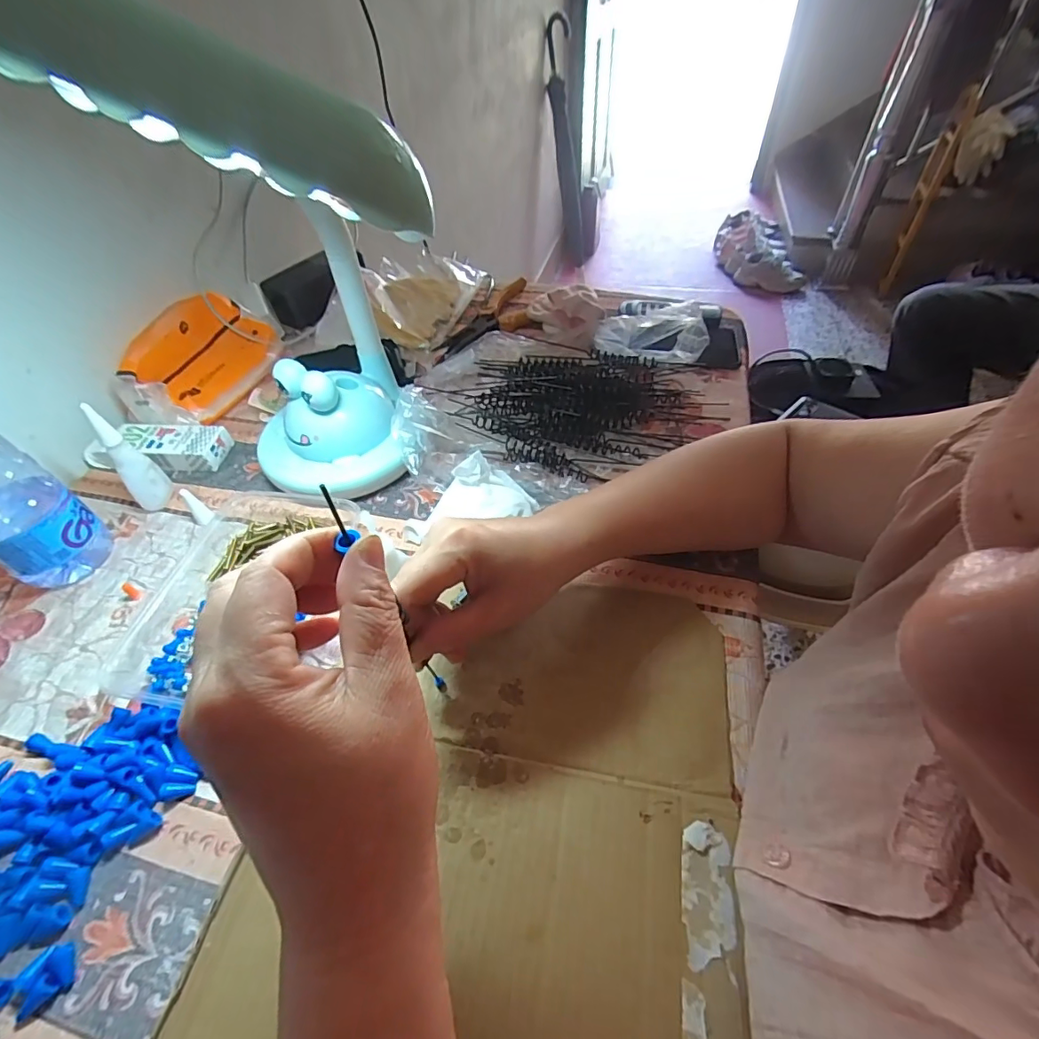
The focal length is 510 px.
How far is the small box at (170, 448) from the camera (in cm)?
47.5
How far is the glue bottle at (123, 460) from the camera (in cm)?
40.9
